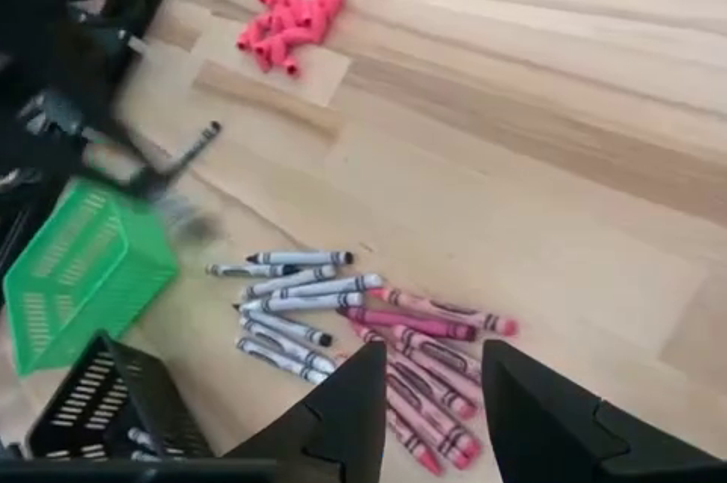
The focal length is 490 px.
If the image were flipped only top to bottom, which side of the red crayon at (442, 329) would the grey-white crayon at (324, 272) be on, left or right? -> left
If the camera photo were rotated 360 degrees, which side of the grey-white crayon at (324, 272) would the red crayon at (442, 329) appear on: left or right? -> right
